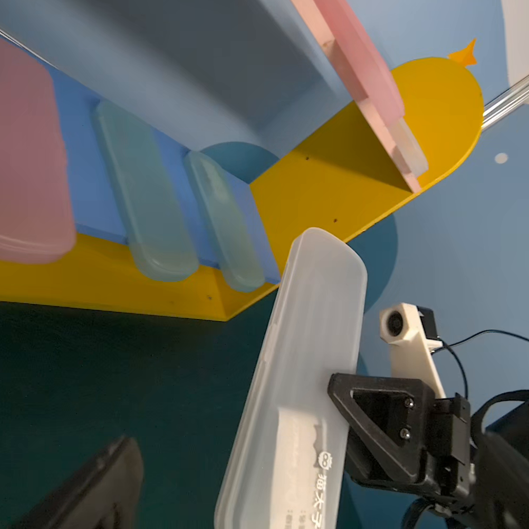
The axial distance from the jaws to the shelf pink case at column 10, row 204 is 17.5 cm.
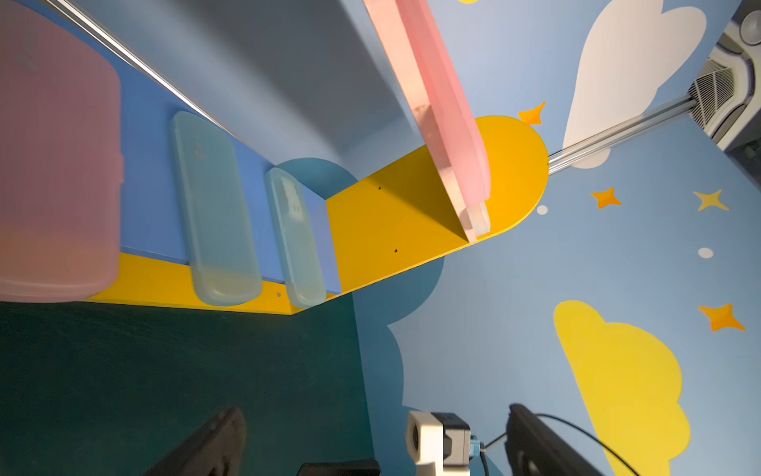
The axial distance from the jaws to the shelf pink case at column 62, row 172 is 13.3 cm.
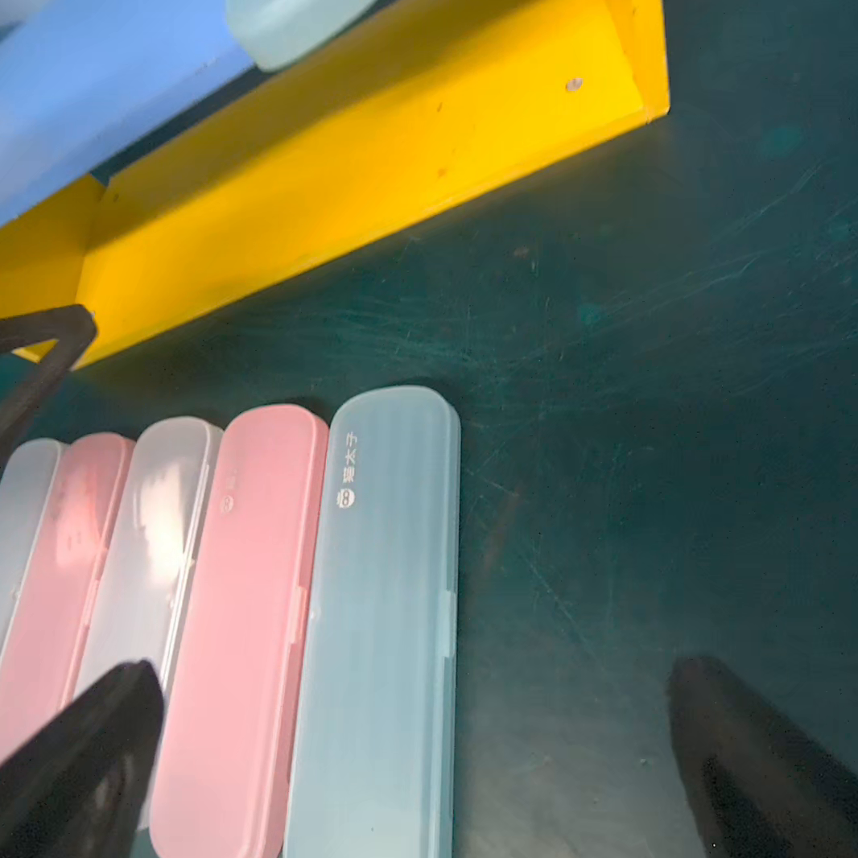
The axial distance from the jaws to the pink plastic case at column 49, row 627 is 19.4 cm.
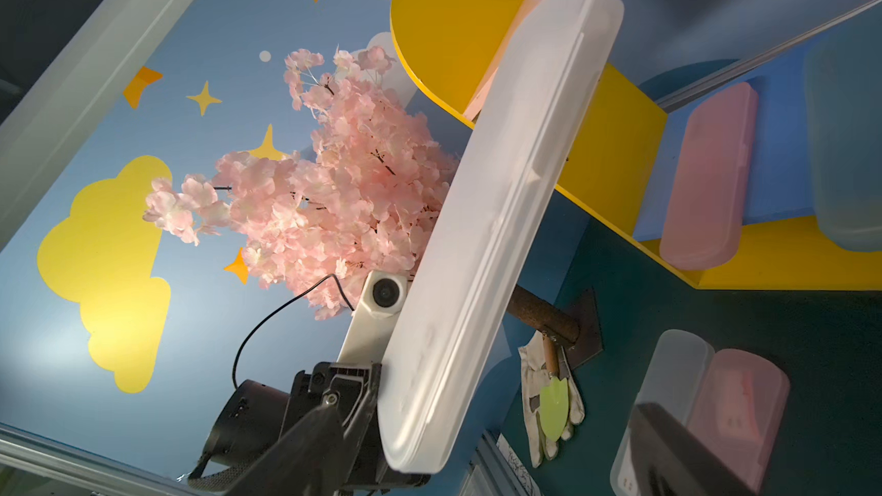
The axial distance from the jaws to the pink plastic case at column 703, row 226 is 25.3 cm.
